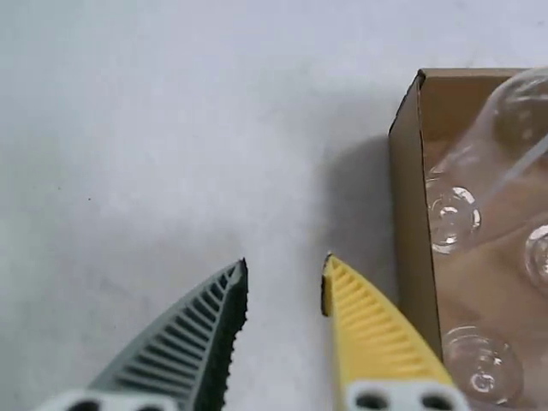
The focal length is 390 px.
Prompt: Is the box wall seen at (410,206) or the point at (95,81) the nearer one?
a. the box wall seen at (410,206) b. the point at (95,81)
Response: a. the box wall seen at (410,206)

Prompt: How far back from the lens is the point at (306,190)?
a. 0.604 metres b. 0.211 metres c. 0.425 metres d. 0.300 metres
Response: b. 0.211 metres

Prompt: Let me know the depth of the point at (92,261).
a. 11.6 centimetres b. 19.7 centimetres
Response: b. 19.7 centimetres

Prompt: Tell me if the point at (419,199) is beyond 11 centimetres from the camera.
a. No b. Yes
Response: b. Yes

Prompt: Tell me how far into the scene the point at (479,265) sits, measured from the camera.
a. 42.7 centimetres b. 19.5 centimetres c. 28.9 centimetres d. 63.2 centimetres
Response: b. 19.5 centimetres

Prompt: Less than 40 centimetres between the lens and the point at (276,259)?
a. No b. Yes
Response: b. Yes

